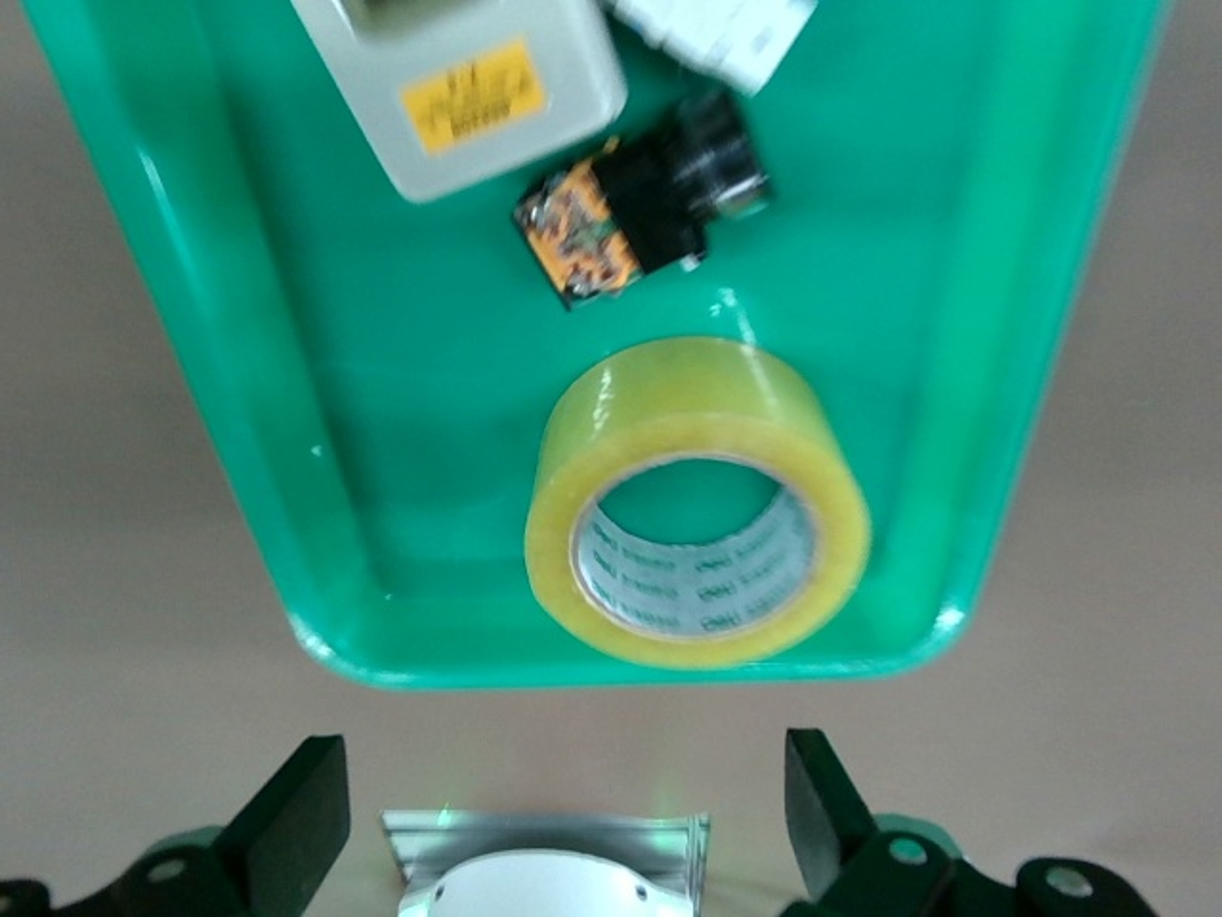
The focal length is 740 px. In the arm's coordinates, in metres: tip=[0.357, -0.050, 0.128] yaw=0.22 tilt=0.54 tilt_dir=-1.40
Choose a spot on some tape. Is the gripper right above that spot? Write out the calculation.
Tape: pixel (732, 600)
Going straight down, the gripper lands at: (589, 506)
Error right in the image ≈ 0.050 m
Error up in the image ≈ -0.056 m
Image right, in the arm's axes = (cos(yaw), sin(yaw)) = (cos(0.22), sin(0.22)) = (0.976, 0.218)
Image up, in the arm's axes = (-sin(yaw), cos(yaw)) = (-0.218, 0.976)
Move = error right × image right + error up × image up = 0.050 × (0.976, 0.218) + (-0.056) × (-0.218, 0.976) = (0.061, -0.044) m
Goal = tip + move = (0.357, -0.050) + (0.061, -0.044) = (0.418, -0.094) m
Distance to move = √(0.061² + (-0.044)²) = 0.075 m
Lined up (within 0.02 m)? 0.075 ≥ 0.02, so no
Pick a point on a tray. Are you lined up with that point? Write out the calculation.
Tray: pixel (375, 381)
Going straight down, the gripper lands at: (589, 506)
Error right in the image ≈ -0.076 m
Error up in the image ≈ 0.020 m
Image right, in the arm's axes = (cos(yaw), sin(yaw)) = (cos(0.22), sin(0.22)) = (0.976, 0.218)
Image up, in the arm's axes = (-sin(yaw), cos(yaw)) = (-0.218, 0.976)
Move = error right × image right + error up × image up = -0.076 × (0.976, 0.218) + 0.020 × (-0.218, 0.976) = (-0.079, 0.003) m
Goal = tip + move = (0.357, -0.050) + (-0.079, 0.003) = (0.278, -0.047) m
Distance to move = √((-0.079)² + 0.003²) = 0.079 m
Lined up (within 0.02 m)? 0.079 ≥ 0.02, so no
